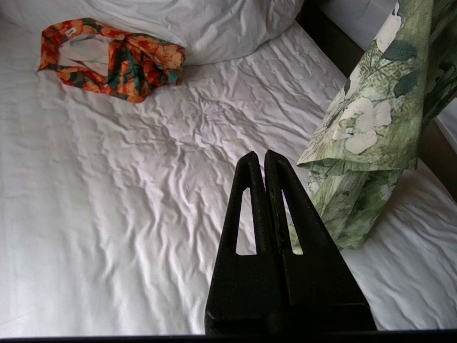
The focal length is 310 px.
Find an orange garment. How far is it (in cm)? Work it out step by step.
Position in the image: (119, 61)
Edges: (41, 40), (180, 81)
Apparent size = √((180 − 41)² + (81 − 40)²) = 145 px
Real size ≈ 45.9 cm
Depth = focal length × real size ÷ apparent size = 310 × 45.9 ÷ 145 = 98.1 cm
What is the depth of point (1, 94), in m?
0.897
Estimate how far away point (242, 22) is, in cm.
105.0
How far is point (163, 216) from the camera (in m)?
0.736
